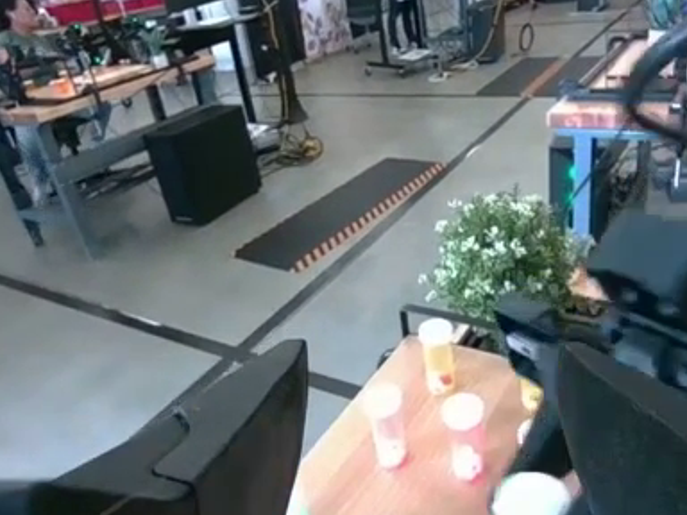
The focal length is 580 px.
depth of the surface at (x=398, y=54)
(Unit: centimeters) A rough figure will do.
601 centimeters
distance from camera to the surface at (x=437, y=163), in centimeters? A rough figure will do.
370 centimeters
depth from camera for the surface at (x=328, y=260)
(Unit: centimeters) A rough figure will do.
283 centimeters
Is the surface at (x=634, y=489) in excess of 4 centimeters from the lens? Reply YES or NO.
YES
